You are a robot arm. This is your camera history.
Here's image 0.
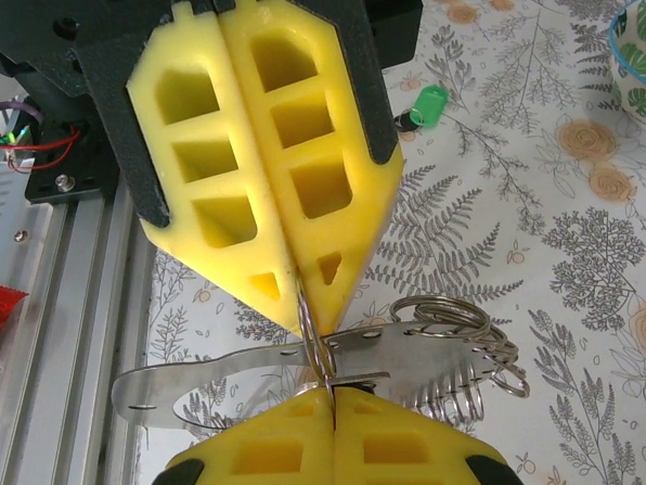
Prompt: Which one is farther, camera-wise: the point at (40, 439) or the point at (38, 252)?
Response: the point at (38, 252)

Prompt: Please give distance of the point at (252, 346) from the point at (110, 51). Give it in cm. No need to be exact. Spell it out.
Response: twenty-one centimetres

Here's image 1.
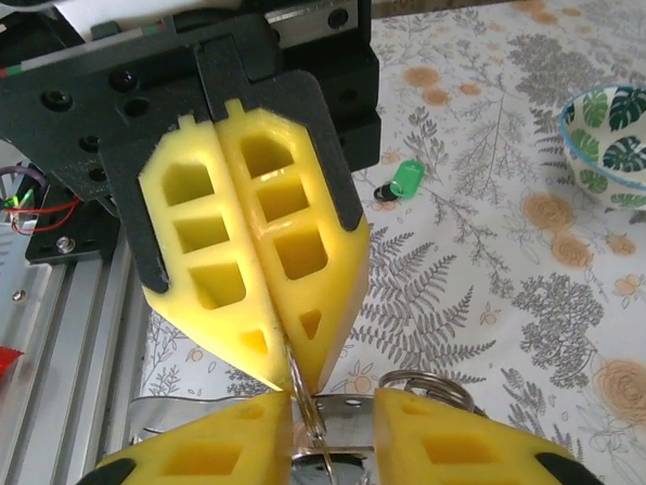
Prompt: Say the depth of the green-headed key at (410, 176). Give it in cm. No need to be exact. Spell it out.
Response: thirty-seven centimetres

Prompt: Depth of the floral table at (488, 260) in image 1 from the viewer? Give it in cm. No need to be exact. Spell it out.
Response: thirty-two centimetres

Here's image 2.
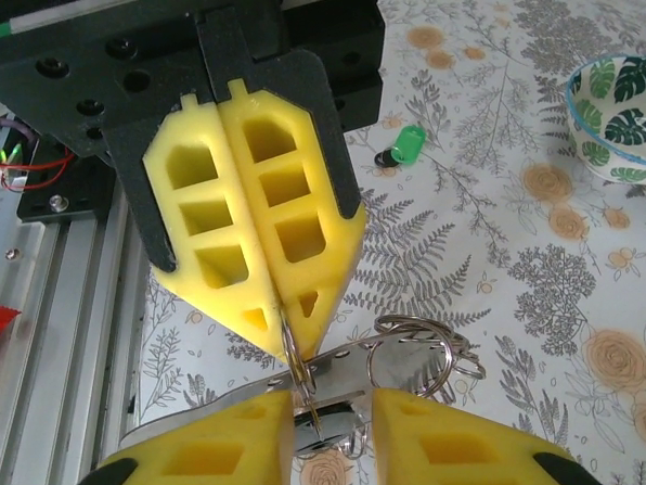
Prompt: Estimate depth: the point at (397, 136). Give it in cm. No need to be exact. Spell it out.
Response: thirty-eight centimetres

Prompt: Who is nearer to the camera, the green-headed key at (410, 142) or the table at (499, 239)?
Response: the table

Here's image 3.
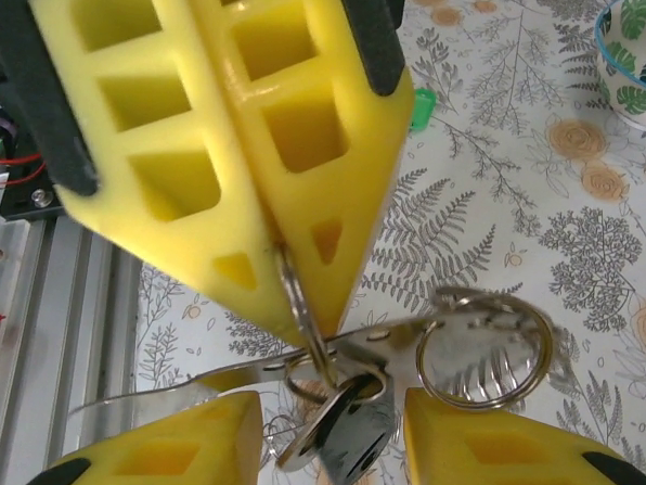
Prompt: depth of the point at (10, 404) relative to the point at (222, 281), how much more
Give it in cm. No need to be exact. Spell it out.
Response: nineteen centimetres

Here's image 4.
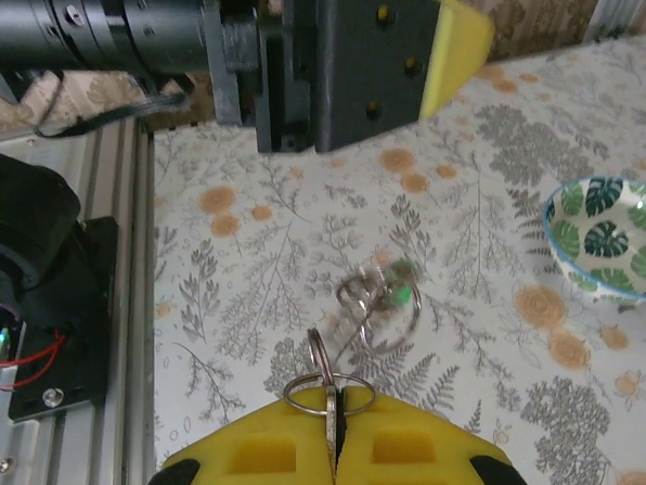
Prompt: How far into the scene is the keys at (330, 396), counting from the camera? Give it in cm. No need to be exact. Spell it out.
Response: eight centimetres

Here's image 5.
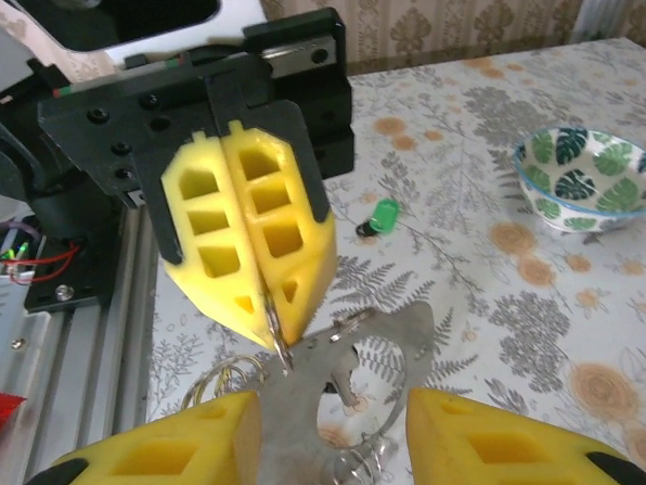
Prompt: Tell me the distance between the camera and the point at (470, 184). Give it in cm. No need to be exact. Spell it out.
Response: forty-four centimetres

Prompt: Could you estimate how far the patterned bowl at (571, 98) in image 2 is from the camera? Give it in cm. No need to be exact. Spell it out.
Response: thirty-two centimetres

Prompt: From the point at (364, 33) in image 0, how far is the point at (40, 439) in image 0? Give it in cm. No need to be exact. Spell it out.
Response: twenty-eight centimetres

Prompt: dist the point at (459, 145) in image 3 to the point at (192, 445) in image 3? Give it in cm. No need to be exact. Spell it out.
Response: twenty-nine centimetres

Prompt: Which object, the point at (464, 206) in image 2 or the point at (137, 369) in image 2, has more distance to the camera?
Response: the point at (464, 206) in image 2

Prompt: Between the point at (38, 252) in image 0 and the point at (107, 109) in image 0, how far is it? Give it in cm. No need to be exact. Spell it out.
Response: twenty-nine centimetres

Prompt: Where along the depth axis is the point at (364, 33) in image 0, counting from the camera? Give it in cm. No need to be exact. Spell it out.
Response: eight centimetres

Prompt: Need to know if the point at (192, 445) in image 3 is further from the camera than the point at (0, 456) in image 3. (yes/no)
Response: no

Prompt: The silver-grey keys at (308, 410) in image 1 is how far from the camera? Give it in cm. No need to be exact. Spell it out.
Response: nine centimetres

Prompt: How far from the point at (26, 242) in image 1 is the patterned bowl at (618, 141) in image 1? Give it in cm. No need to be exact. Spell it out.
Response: fifty-two centimetres

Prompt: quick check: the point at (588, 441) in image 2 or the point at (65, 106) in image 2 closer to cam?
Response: the point at (65, 106) in image 2

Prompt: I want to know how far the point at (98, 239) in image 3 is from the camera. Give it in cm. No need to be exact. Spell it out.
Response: thirty centimetres

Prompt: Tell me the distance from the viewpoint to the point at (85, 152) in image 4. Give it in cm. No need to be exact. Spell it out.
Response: fifty-three centimetres

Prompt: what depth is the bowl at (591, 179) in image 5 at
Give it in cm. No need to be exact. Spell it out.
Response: forty centimetres

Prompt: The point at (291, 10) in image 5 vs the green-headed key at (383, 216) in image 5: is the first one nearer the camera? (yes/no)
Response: no

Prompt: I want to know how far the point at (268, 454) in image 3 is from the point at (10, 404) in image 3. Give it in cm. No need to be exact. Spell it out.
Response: sixteen centimetres

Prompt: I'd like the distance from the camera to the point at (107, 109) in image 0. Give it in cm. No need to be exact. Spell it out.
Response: eight centimetres

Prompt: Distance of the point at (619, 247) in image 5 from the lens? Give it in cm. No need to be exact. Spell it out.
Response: thirty-seven centimetres

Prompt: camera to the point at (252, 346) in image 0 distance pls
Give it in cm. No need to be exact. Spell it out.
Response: twenty-six centimetres

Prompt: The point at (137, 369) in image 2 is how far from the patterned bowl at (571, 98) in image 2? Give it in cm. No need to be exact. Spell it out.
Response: thirty-seven centimetres

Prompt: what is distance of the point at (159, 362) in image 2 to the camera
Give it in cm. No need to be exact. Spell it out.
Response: twenty-eight centimetres

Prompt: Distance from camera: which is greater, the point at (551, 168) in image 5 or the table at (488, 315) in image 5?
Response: the point at (551, 168) in image 5

